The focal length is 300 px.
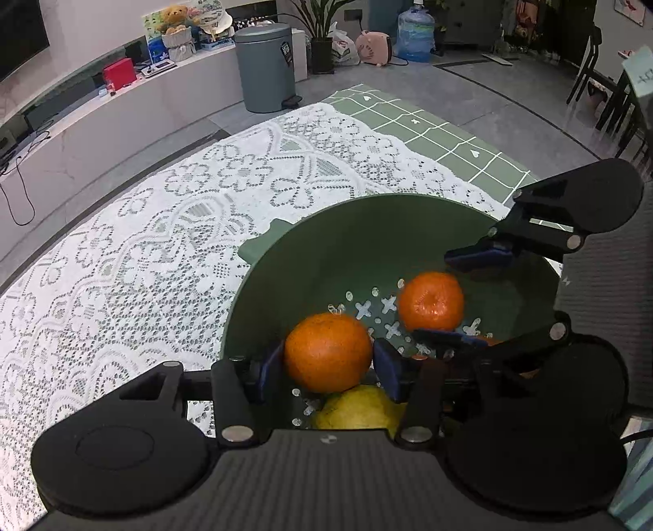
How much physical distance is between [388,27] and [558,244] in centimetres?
250.7

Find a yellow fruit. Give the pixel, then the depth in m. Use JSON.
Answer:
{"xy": [359, 408], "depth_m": 0.133}

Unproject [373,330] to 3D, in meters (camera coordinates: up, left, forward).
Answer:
(-0.042, -0.033, 0.221)

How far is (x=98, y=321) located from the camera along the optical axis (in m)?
0.223

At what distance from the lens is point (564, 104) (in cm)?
165.1

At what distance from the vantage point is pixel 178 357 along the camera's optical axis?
0.208m

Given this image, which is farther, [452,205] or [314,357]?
[452,205]

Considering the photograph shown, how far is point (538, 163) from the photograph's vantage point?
1.072 metres

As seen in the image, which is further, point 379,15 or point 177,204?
point 379,15

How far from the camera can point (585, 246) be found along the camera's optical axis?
0.090m

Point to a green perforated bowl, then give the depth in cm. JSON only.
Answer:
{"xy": [326, 244], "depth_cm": 18.4}

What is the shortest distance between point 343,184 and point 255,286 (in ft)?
0.635

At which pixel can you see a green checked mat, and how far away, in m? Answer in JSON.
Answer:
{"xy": [429, 130], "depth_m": 0.384}

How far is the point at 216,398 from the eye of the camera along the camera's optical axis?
0.247 ft

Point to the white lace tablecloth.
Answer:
(143,266)

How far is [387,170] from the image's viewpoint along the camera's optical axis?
0.327m

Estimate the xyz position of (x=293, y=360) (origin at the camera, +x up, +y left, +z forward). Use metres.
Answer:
(-0.041, 0.016, 0.139)

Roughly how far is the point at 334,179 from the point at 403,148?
11.1 centimetres

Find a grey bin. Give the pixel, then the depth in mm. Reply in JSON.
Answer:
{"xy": [267, 68], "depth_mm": 1057}

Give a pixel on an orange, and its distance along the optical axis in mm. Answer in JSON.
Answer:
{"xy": [326, 351], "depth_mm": 134}

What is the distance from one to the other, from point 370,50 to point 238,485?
6.937 feet

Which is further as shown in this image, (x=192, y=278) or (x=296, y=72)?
(x=296, y=72)

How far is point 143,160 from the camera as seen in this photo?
3.540 ft
